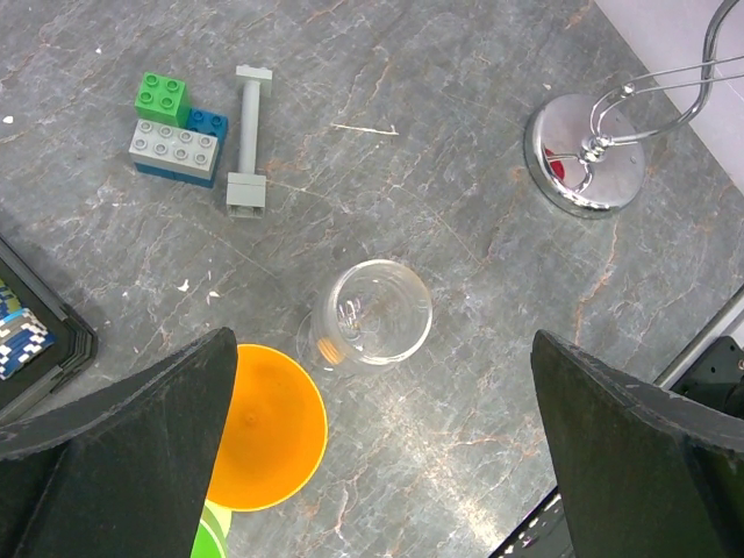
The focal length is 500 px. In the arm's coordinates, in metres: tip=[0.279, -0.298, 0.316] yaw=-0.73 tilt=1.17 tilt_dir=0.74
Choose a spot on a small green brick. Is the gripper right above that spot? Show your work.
Small green brick: pixel (164, 98)
Going straight down, the gripper lands at: (303, 394)
Offset right in the image ≈ -0.126 m
Offset up in the image ≈ 0.226 m
Image right, in the arm's axes = (cos(yaw), sin(yaw)) = (cos(-0.73), sin(-0.73)) = (0.745, -0.667)
Image up, in the arm's axes = (-sin(yaw), cos(yaw)) = (0.667, 0.745)
Move = offset right * image right + offset up * image up = -0.126 * (0.745, -0.667) + 0.226 * (0.667, 0.745) = (0.057, 0.252) m
Goal = tip + move = (0.279, -0.298) + (0.057, 0.252) = (0.336, -0.046) m
Distance to move = sqrt(0.057^2 + 0.252^2) = 0.258 m
Lined up (within 0.02 m)? 0.258 >= 0.02, so no
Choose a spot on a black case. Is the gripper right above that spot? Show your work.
Black case: pixel (13, 394)
Going straight down, the gripper lands at: (303, 394)
Offset right in the image ≈ -0.198 m
Offset up in the image ≈ -0.005 m
Image right, in the arm's axes = (cos(yaw), sin(yaw)) = (cos(-0.73), sin(-0.73)) = (0.745, -0.667)
Image up, in the arm's axes = (-sin(yaw), cos(yaw)) = (0.667, 0.745)
Move = offset right * image right + offset up * image up = -0.198 * (0.745, -0.667) + (-0.005) * (0.667, 0.745) = (-0.151, 0.128) m
Goal = tip + move = (0.279, -0.298) + (-0.151, 0.128) = (0.128, -0.170) m
Distance to move = sqrt((-0.151)^2 + 0.128^2) = 0.198 m
Lined up (within 0.02 m)? 0.198 >= 0.02, so no
